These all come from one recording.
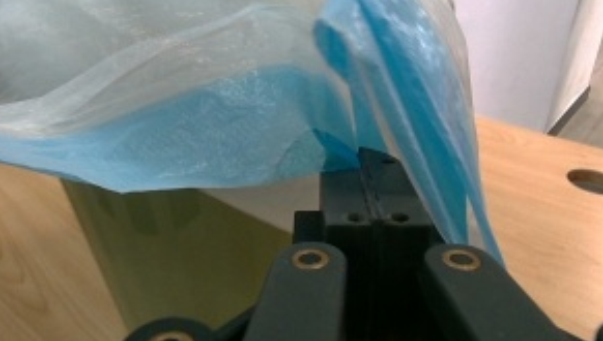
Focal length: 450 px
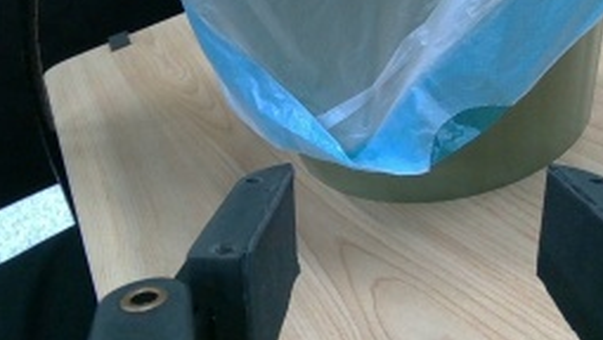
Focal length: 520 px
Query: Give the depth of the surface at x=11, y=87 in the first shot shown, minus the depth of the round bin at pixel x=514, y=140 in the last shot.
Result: -7.4 cm
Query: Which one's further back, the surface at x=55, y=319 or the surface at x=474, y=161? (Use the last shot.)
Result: the surface at x=55, y=319
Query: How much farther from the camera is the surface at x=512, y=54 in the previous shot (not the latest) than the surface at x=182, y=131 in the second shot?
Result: 135.3 cm
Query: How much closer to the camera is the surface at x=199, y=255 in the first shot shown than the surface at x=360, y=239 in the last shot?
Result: 3.2 cm
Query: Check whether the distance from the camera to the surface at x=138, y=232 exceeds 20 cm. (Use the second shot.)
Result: yes
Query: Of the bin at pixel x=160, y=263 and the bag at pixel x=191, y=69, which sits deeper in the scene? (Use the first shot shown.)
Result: the bin
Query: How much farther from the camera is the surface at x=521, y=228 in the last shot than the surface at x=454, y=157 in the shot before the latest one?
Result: 8.9 cm
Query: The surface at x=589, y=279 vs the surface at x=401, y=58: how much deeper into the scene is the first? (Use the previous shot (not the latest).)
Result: 21.9 cm
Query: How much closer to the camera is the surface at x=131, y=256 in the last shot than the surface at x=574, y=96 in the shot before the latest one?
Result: 173.7 cm
